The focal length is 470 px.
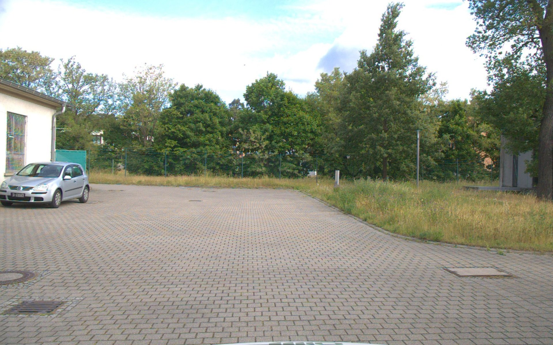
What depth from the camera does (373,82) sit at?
3707 centimetres

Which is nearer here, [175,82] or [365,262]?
[365,262]

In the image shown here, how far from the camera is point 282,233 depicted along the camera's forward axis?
34.7 ft

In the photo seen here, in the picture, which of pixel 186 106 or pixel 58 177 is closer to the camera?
pixel 58 177

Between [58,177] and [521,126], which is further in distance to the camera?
[521,126]

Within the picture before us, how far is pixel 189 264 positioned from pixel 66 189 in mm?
10531

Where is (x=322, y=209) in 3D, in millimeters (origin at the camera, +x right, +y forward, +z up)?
(1460, 16402, -1336)

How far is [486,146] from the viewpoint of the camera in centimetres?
5013

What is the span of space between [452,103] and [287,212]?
40710 millimetres

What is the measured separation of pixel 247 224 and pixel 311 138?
42.3 metres

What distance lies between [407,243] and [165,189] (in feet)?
65.6

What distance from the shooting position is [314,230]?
1113cm

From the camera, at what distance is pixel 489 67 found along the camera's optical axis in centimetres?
2263

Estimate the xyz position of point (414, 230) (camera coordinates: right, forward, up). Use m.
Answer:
(2.98, 10.40, -1.29)

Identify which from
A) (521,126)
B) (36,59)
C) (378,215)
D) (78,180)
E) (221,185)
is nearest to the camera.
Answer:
(378,215)

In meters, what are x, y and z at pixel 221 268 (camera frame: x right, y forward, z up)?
(-0.93, 7.28, -1.47)

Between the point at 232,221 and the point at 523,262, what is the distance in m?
7.15

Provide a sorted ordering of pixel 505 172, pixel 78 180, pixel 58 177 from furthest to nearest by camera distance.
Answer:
pixel 505 172 → pixel 78 180 → pixel 58 177

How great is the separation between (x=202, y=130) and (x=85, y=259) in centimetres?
4172

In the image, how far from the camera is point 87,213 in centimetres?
1372

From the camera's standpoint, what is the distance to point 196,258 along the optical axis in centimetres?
799

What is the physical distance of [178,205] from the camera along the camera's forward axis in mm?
17500

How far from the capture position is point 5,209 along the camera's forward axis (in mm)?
14128
